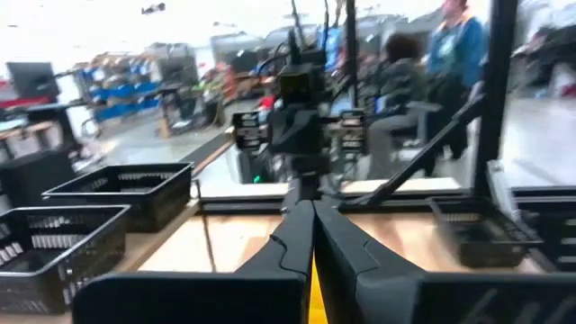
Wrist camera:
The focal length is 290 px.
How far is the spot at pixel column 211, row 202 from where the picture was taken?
761mm

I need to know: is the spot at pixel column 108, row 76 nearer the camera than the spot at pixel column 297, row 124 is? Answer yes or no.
no

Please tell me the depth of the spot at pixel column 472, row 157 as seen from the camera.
607mm

